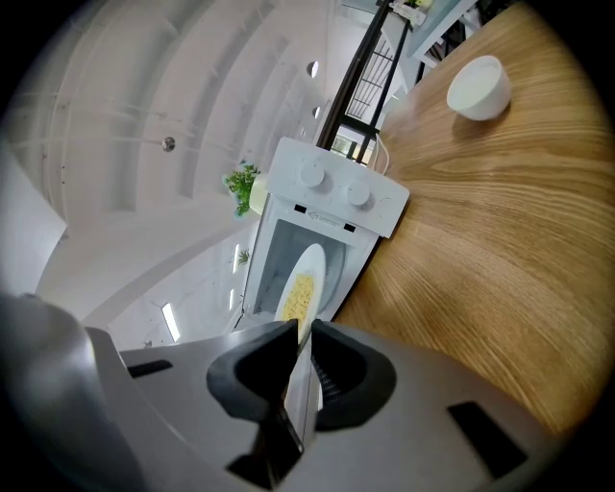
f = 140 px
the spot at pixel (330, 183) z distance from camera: 217 mm
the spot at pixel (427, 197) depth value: 189 mm
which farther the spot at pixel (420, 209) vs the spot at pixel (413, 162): the spot at pixel (413, 162)
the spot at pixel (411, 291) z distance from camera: 172 mm
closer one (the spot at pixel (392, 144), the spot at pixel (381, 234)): the spot at pixel (381, 234)
